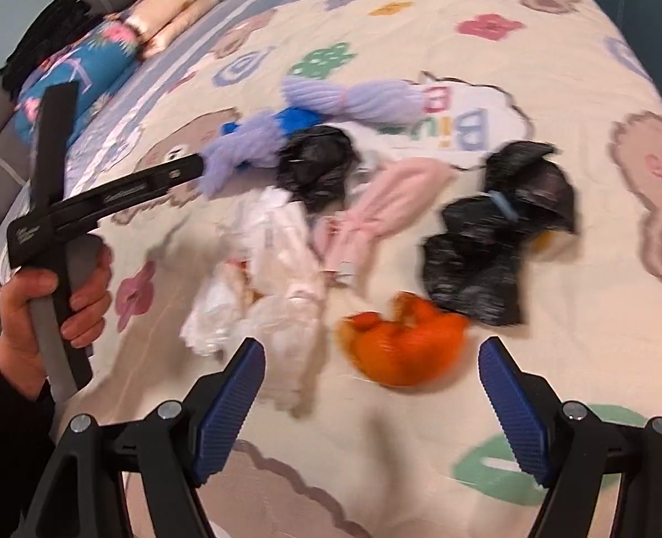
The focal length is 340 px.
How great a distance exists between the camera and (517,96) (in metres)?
0.239

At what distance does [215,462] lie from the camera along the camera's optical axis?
7.7 cm

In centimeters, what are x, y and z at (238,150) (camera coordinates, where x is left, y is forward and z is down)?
(8.0, 26.5, -9.8)

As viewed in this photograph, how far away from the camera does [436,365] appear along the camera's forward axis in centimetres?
15.4

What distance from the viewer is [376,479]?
156mm

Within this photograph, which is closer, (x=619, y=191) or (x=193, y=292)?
(x=619, y=191)

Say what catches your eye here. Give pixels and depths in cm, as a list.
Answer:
- orange peel (404,346): 15.6 cm

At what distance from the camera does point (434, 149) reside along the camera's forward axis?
0.828 feet

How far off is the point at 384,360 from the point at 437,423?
0.046 meters

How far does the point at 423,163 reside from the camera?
8.86 inches

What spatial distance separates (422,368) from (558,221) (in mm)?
107

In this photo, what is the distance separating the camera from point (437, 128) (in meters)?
0.259

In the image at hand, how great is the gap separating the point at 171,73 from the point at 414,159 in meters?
1.006

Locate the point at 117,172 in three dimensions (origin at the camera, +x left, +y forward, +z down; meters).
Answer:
(0.386, 0.497, -0.162)

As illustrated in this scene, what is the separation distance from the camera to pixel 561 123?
0.208m

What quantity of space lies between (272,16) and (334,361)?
2.386 feet

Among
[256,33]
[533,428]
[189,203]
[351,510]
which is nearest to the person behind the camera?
[533,428]

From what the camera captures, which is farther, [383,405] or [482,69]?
[482,69]
